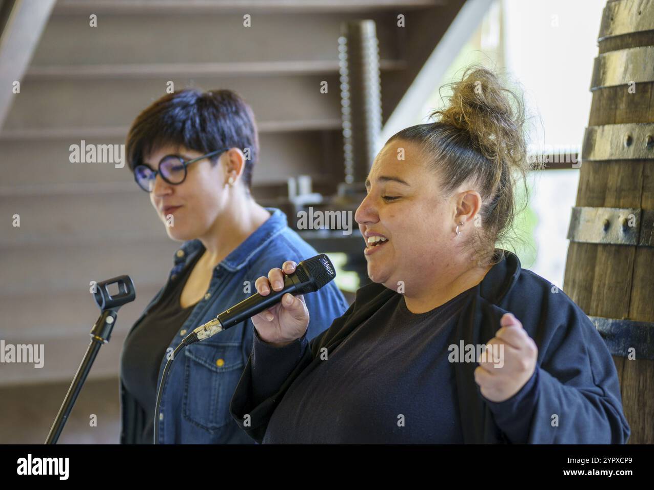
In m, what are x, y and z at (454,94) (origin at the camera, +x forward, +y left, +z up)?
(1.41, -0.24, 0.28)

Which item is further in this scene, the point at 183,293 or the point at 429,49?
the point at 429,49

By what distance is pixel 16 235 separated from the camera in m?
3.76

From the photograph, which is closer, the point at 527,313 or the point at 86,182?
the point at 527,313

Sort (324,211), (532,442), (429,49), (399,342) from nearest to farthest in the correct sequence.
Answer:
1. (532,442)
2. (399,342)
3. (324,211)
4. (429,49)

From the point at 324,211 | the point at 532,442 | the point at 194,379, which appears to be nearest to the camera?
the point at 532,442

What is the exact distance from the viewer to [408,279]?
1291mm

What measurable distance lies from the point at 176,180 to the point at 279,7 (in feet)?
5.80

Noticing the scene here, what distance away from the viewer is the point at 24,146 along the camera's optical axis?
3617mm

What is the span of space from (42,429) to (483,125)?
3220 millimetres

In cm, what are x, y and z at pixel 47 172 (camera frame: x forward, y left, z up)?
(368, 137, 35)

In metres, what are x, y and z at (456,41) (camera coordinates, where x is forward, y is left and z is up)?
(3.48, -0.60, 0.94)

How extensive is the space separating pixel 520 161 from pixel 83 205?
293cm

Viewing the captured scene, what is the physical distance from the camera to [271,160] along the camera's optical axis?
12.6 ft

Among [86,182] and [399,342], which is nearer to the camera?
[399,342]

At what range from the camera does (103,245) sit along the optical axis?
396 cm

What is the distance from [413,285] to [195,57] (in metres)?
2.50

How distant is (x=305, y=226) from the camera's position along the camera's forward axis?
267 centimetres

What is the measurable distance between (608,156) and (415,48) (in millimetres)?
2292

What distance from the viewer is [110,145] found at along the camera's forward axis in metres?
3.75

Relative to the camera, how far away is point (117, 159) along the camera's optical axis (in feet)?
12.6

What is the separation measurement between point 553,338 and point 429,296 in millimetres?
264
